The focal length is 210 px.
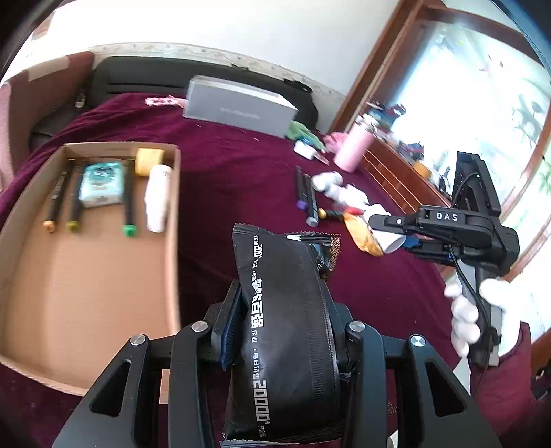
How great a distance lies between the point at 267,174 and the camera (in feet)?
1.217

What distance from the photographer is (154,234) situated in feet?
0.626

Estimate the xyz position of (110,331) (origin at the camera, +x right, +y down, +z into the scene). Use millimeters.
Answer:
(-129, 76, 112)

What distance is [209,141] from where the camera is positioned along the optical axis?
15.12 inches

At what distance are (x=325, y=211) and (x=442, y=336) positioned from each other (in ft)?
1.040

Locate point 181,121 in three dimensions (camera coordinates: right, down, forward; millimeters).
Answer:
(-219, -259, 404)

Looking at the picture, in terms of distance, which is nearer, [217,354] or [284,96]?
[217,354]

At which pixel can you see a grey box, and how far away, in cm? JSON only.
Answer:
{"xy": [238, 107], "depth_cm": 44.8}

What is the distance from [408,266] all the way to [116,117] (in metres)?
0.671

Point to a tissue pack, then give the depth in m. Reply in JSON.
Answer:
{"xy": [102, 184], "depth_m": 0.178}

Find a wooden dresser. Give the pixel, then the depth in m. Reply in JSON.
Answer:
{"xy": [395, 172], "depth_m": 1.010}

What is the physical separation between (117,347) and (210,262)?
0.405ft

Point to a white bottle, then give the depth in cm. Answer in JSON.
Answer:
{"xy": [158, 198], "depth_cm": 19.7}

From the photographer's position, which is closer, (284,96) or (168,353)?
(168,353)

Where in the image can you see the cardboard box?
[86, 275]

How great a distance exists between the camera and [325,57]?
1294 mm

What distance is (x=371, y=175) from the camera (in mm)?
638

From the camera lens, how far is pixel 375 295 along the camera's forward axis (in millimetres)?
261

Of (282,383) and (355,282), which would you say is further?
(355,282)

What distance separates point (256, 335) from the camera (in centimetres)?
7.6

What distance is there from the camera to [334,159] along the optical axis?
0.586m

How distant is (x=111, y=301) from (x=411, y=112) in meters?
1.692

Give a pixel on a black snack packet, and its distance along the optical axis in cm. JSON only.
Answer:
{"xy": [285, 327], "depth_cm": 7.7}
